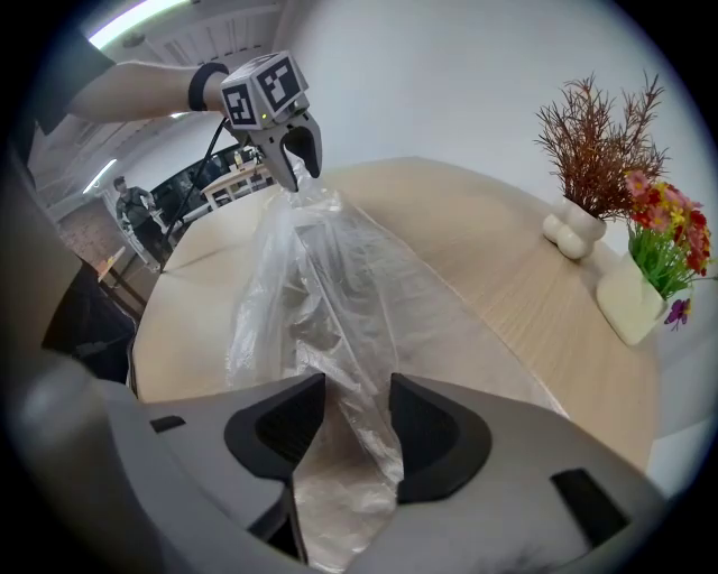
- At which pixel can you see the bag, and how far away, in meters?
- (314, 292), 0.164 m
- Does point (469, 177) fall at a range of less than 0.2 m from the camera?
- no
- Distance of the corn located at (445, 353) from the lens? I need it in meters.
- I can't find the corn in this picture.
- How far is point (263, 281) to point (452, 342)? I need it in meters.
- About 0.202 m, straight-line.
